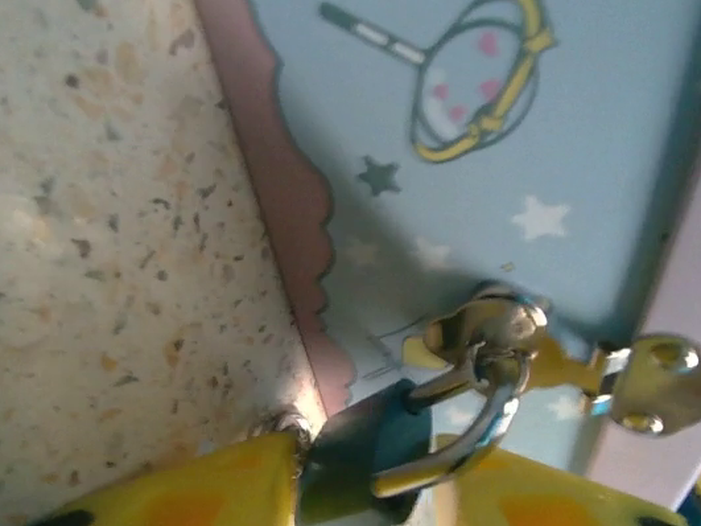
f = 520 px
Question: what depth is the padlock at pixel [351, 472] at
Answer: Approx. 83 mm.

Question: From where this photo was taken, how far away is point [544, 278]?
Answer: Approx. 79 mm.

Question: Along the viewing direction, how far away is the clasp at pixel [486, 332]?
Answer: Approx. 83 mm.

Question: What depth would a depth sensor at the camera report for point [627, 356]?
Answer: Approx. 77 mm.

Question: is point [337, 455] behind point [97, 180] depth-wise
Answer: Yes.

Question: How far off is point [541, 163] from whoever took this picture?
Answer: Approx. 70 mm.

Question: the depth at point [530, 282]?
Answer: Approx. 80 mm.

